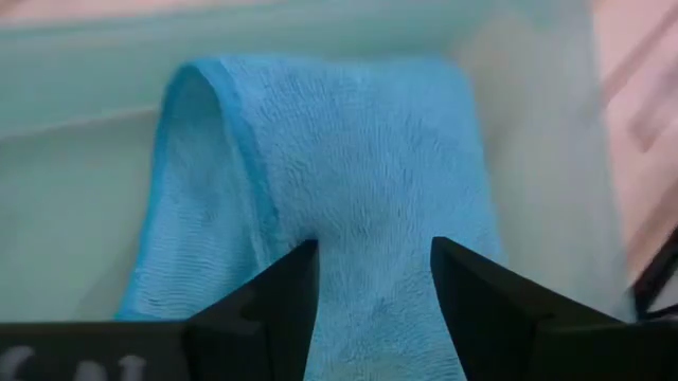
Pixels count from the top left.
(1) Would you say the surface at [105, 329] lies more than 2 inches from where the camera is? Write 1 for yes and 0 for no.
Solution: 0
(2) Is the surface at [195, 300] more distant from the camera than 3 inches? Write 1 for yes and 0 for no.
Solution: 1
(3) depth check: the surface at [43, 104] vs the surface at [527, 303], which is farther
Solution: Of the two, the surface at [43, 104] and the surface at [527, 303], the farther is the surface at [43, 104].
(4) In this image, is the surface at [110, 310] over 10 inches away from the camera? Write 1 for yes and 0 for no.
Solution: 0
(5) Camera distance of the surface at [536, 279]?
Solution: The distance between the lens and the surface at [536, 279] is 7.8 inches.
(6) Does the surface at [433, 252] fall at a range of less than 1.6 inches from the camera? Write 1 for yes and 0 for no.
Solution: 0
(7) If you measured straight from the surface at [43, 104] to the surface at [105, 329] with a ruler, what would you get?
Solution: The surface at [43, 104] and the surface at [105, 329] are 5.7 inches apart.
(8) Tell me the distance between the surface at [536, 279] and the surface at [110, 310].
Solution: As the crow flies, the surface at [536, 279] to the surface at [110, 310] is 8.6 inches.
